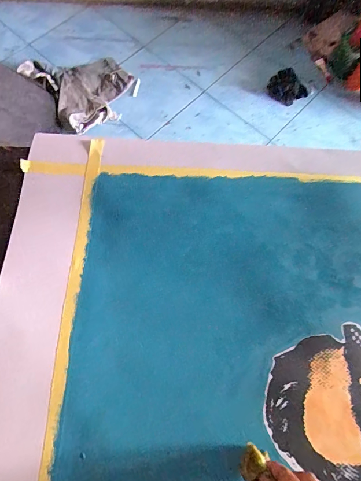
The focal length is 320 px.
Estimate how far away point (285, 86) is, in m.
1.51
